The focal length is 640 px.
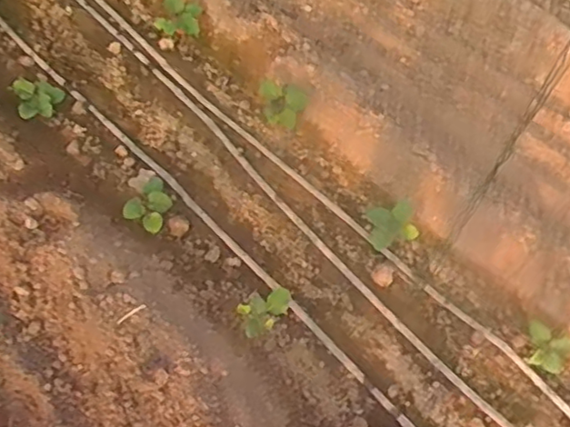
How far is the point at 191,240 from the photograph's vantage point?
1.92 metres

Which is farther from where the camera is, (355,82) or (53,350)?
(355,82)

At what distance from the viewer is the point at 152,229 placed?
1.89m

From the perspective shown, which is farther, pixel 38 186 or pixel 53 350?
pixel 38 186

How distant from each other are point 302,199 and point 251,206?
0.543ft

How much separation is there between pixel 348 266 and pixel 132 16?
4.168 ft

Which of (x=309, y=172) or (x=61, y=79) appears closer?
(x=309, y=172)

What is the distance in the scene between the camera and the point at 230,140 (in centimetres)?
211.0

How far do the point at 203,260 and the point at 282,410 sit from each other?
50.4cm

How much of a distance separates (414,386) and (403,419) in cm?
9.6

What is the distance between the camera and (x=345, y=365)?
1764mm

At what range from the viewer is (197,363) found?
1.65 metres

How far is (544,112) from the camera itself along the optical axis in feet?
7.50

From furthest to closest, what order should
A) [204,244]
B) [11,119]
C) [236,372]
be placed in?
[11,119]
[204,244]
[236,372]

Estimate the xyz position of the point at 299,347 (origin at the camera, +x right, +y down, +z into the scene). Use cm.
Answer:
(4.0, 37.3, 178.4)

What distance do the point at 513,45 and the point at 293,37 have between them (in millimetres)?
827

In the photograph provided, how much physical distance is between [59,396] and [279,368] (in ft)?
1.91

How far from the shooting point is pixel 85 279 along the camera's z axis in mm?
1775

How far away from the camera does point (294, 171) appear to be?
6.888 ft

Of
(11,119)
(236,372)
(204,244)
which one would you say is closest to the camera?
(236,372)

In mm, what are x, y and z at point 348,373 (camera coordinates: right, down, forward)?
(173, 438, 1749)

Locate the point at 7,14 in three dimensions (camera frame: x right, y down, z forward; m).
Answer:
(-1.073, -0.769, 2.460)

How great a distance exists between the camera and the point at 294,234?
197.4 centimetres
